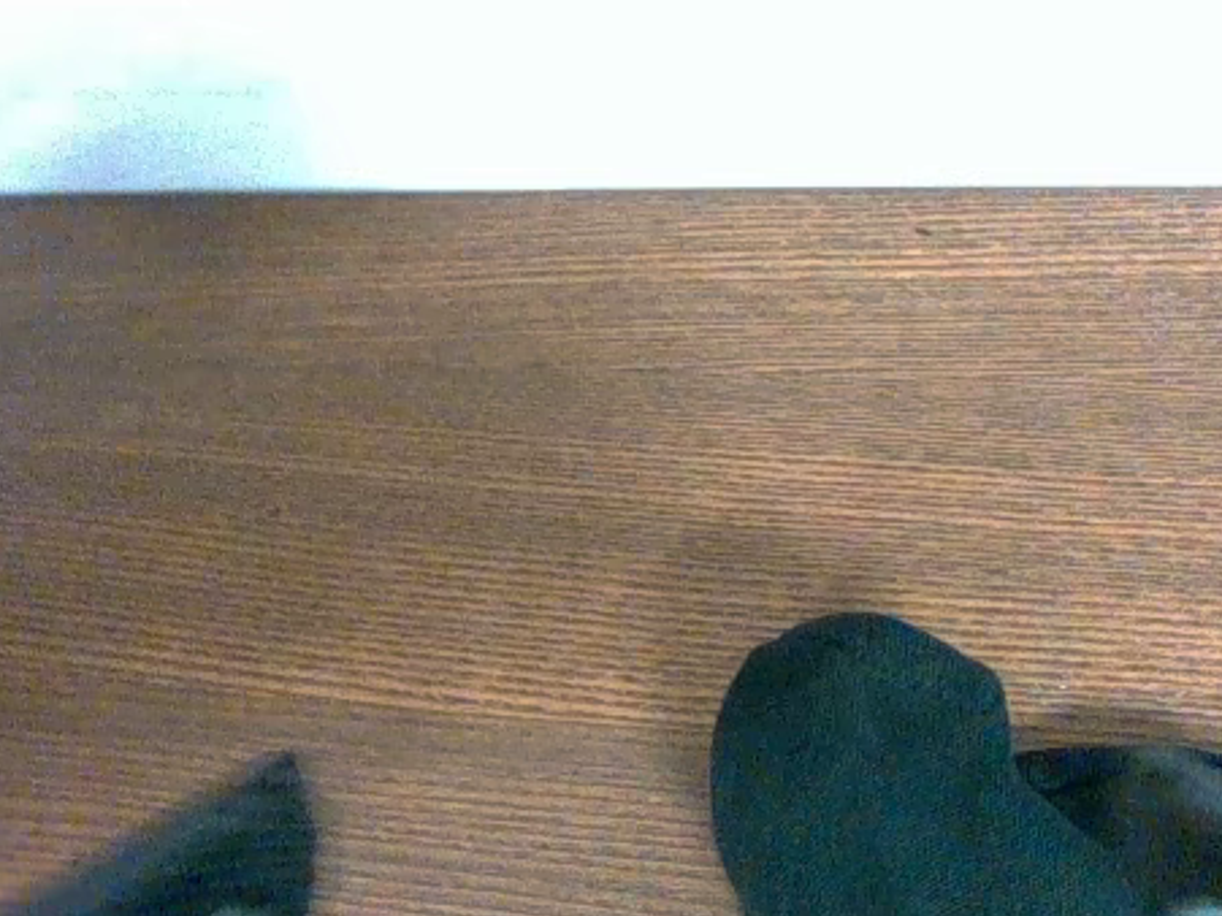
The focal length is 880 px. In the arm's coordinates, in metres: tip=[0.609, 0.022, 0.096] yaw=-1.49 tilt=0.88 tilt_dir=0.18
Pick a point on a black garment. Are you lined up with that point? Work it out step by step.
Black garment: at (906, 863)
Spot straight below the gripper: (767, 827)
Offset right in the image ≈ 0.025 m
Offset up in the image ≈ -0.006 m
Image right, in the arm's axes = (cos(yaw), sin(yaw)) = (cos(-1.49), sin(-1.49)) = (0.081, -0.997)
Image up, in the arm's axes = (-sin(yaw), cos(yaw)) = (0.997, 0.081)
Move = offset right × image right + offset up × image up = 0.025 × (0.081, -0.997) + (-0.006) × (0.997, 0.081) = (-0.004, -0.025) m
Goal = tip + move = (0.609, 0.022) + (-0.004, -0.025) = (0.605, -0.003) m
Distance to move = √((-0.004)² + (-0.025)²) = 0.025 m
Lined up (within 0.02 m)? 0.025 ≥ 0.02, so no
